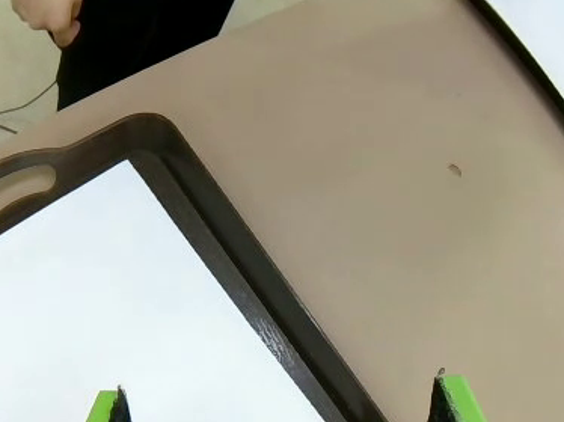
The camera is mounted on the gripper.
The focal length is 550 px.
Compared with the spot at (337,67), is the spot at (33,48) farther from the camera?
Yes.
Determine whether the spot at (202,259) is positioned farther from the camera than the spot at (49,70).
No.
how far behind the spot at (334,318), depth-wise, is the spot at (468,204), in millimeters? Roughly is fine.
85 millimetres.
Depth of the spot at (502,406) from the viewer, in millimeters? Roughly is fine.
470 millimetres.
